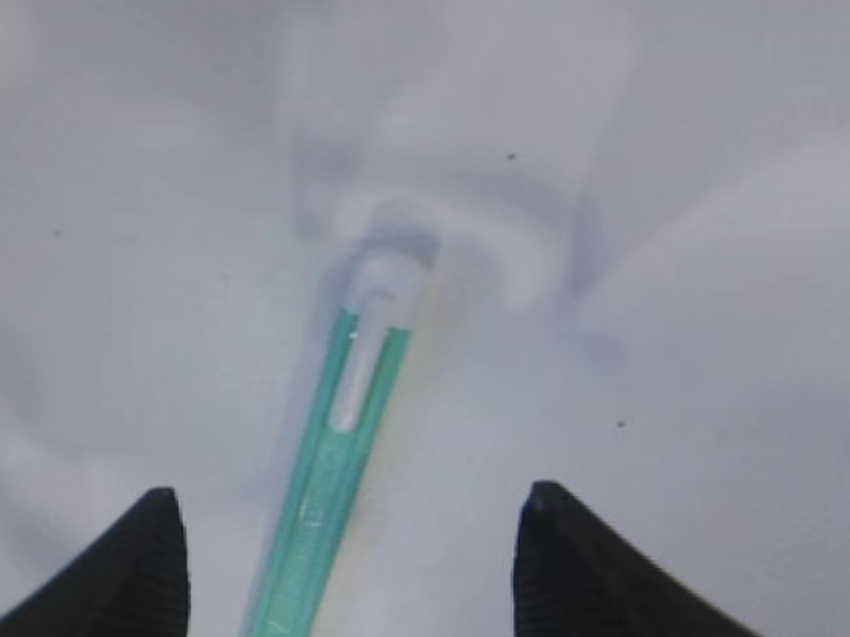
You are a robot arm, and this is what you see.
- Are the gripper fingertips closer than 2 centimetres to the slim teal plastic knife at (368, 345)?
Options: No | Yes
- No
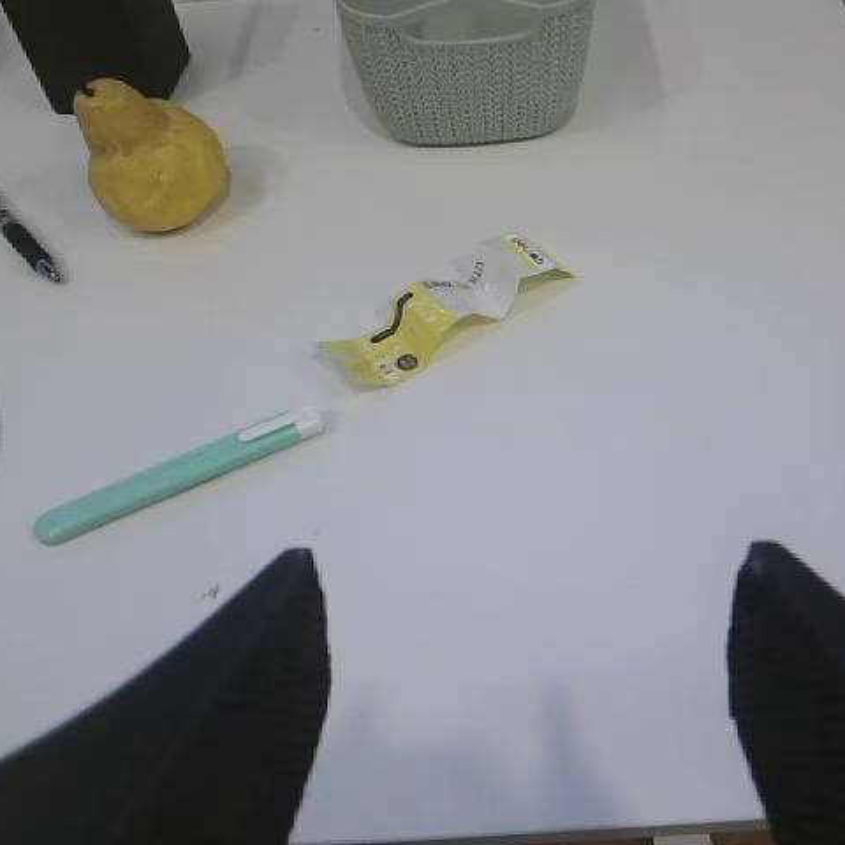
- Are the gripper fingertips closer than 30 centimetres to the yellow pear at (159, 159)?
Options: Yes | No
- No
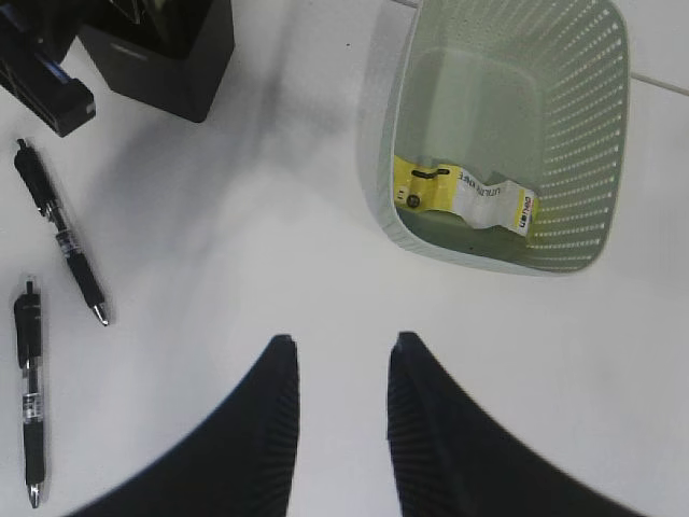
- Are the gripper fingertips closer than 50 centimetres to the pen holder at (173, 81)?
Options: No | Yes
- Yes
